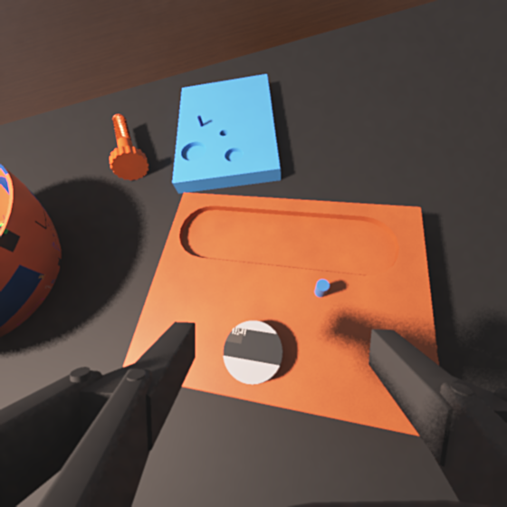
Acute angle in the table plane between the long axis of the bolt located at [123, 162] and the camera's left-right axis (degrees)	69
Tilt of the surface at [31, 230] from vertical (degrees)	8
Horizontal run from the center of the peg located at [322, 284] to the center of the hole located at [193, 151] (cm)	20.7
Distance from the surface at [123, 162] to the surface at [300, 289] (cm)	23.1
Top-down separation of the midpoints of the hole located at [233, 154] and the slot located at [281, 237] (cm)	11.9
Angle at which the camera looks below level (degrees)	63
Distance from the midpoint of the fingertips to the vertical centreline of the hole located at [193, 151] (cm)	23.3
